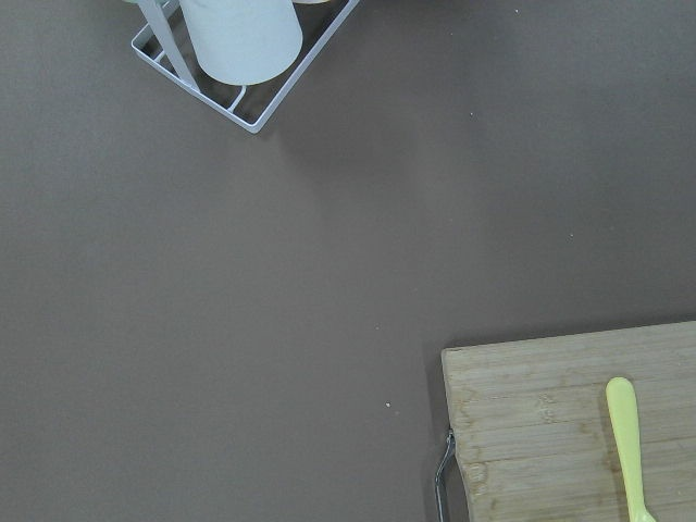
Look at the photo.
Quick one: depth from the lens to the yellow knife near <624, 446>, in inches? 14.7
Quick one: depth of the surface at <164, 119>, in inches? 17.1
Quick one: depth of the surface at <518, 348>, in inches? 15.4
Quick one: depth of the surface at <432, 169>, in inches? 17.0
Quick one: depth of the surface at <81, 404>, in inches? 15.5
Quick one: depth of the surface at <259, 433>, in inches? 15.4
